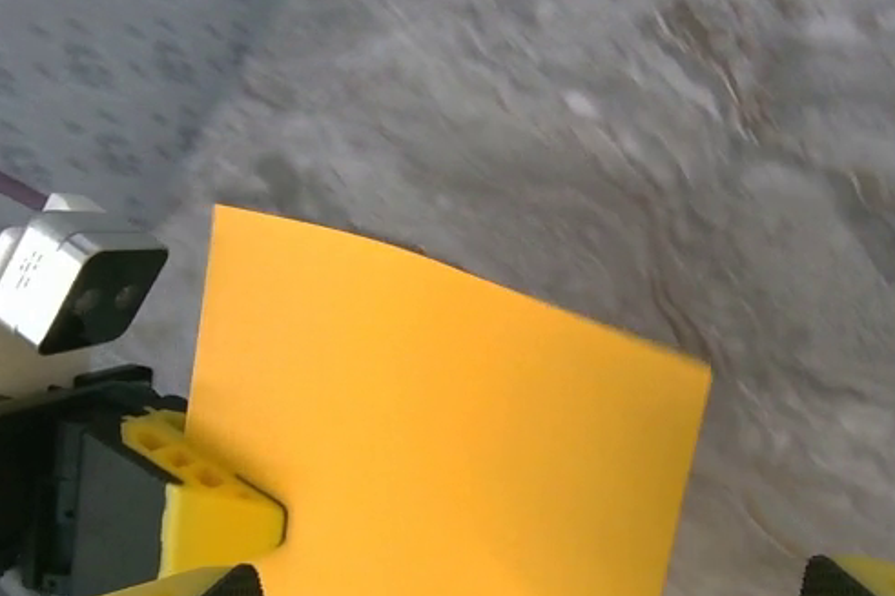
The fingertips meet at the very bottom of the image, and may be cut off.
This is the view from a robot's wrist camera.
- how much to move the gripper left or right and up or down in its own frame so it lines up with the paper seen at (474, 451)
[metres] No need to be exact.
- 0.02 m left, 0.05 m down
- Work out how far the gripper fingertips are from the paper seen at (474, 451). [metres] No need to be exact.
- 0.12 m
